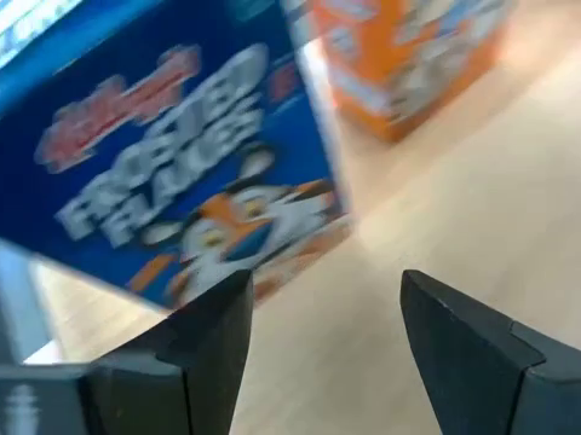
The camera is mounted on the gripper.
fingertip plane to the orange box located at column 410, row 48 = 5.5 cm
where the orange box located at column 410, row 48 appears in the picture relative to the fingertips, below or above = above
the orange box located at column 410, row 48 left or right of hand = right
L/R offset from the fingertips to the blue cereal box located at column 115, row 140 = left: 4.2 cm
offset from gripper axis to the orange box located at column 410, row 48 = right: 3.0 cm, then up: 6.6 cm
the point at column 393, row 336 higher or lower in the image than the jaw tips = lower
